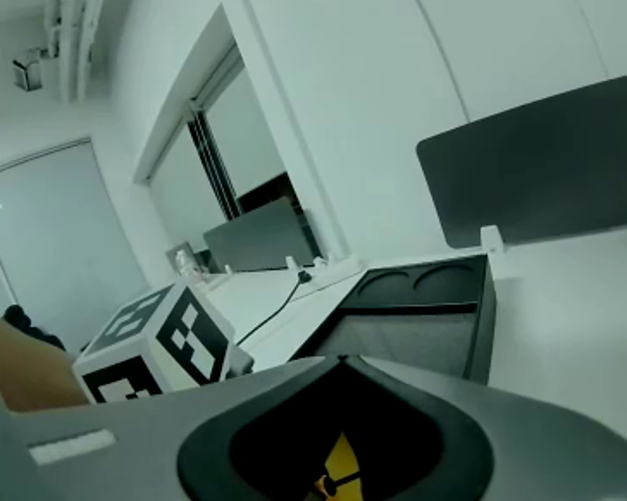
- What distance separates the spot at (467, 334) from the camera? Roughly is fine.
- It's roughly 228 mm from the lens.
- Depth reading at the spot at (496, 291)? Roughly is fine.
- Looks like 345 mm.
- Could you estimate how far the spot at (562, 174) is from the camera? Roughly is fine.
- Somewhere near 308 mm.
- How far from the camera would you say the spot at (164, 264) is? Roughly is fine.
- The depth is 2456 mm.
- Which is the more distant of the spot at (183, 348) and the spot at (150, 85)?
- Looks like the spot at (150, 85).
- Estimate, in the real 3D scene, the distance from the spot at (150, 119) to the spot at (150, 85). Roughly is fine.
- Around 240 mm, point to point.
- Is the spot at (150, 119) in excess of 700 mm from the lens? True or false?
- true
